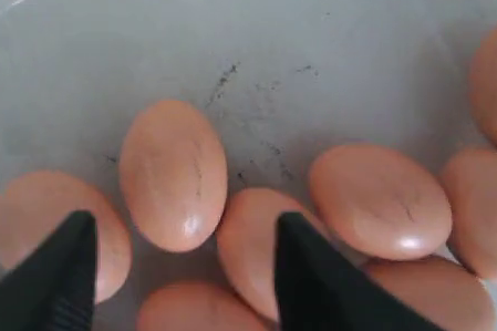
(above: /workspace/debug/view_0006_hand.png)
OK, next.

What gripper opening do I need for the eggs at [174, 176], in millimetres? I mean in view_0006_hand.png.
41mm.

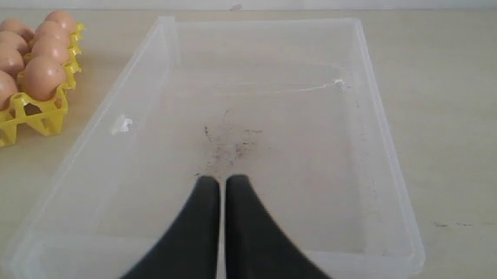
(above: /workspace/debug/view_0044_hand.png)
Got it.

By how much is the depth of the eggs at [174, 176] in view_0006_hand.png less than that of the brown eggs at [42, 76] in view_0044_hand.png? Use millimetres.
274mm.

